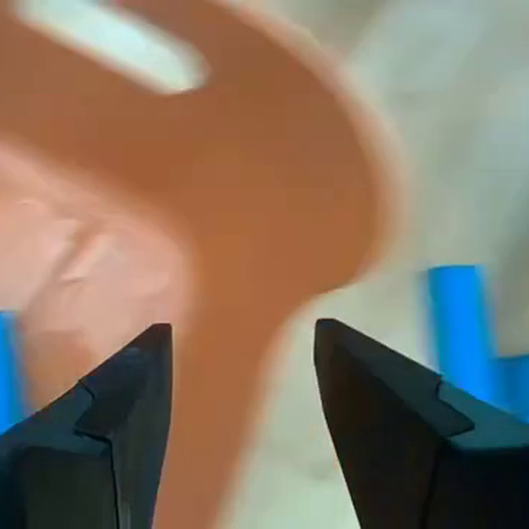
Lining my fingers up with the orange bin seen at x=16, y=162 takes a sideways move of 8.9 cm to the left.
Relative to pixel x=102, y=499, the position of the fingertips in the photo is higher.
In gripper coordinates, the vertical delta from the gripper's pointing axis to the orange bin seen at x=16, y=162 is 2.8 cm up.
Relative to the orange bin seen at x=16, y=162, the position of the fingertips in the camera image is lower.
